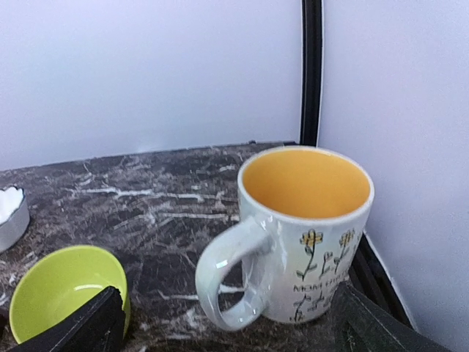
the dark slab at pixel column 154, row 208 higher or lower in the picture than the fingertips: higher
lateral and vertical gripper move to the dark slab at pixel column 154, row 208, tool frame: left: 10 centimeters; down: 9 centimeters
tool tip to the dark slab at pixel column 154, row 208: 26 centimeters
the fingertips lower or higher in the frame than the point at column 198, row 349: higher
